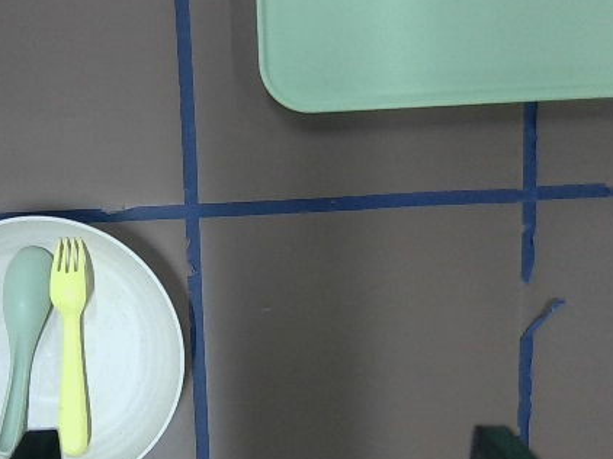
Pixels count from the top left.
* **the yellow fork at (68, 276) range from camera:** 47 cm
